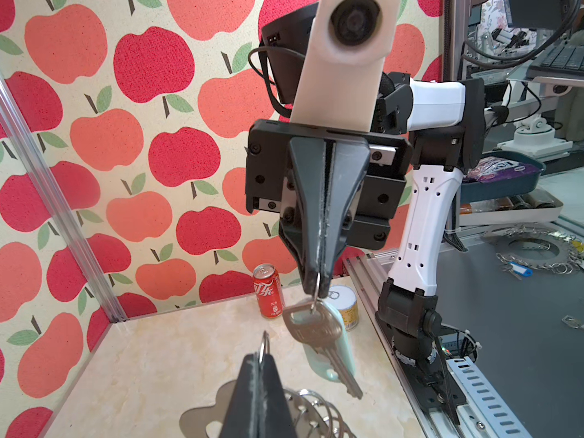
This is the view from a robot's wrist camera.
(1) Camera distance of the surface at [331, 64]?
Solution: Somewhere near 0.136 meters.
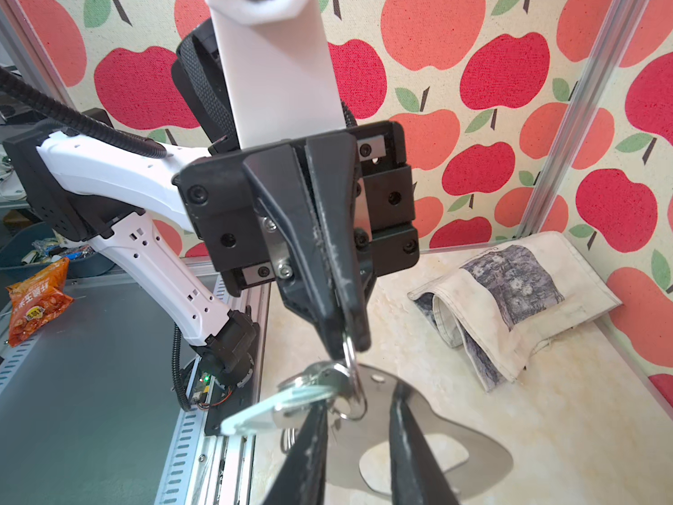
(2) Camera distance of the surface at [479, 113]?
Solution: Somewhere near 0.626 meters.
